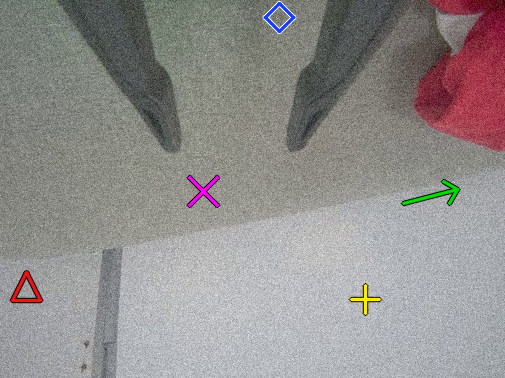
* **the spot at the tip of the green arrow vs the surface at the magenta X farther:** The spot at the tip of the green arrow
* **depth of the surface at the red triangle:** 0.518m
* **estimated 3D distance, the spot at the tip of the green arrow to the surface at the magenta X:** 0.590m
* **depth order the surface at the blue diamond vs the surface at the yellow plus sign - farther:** The surface at the yellow plus sign
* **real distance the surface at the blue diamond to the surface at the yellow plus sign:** 0.473m
